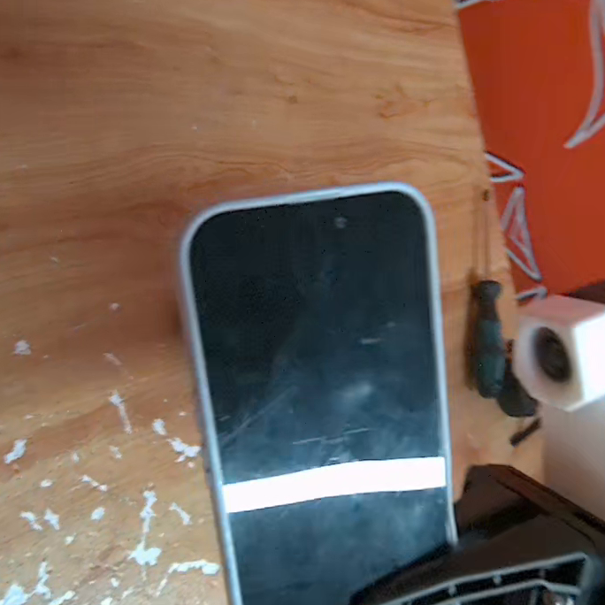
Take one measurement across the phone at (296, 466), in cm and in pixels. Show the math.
True span ≈ 7.3 cm
Edge pixels: (209, 475), (448, 451)
Span in the image = √((448 - 209)² + (475 - 451)²) = 240 px
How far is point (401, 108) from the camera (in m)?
0.544
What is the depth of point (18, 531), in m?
0.272
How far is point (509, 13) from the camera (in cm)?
68.8
